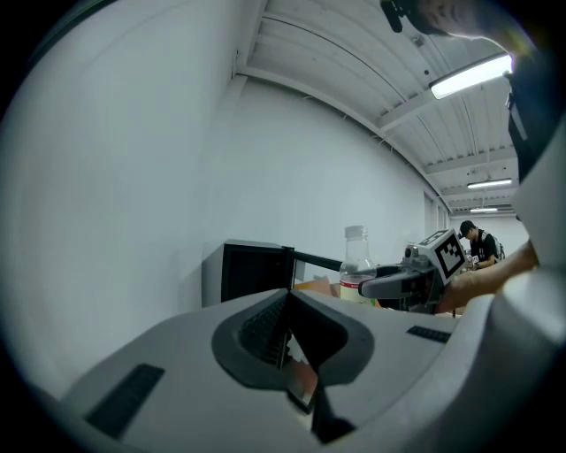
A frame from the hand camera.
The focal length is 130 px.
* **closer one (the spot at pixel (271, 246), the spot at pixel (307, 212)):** spot at pixel (271, 246)
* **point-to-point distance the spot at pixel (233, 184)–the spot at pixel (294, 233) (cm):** 65.5
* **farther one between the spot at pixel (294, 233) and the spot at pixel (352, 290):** spot at pixel (294, 233)
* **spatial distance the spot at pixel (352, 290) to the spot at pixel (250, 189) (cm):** 102.3
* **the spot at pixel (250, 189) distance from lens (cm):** 105.0
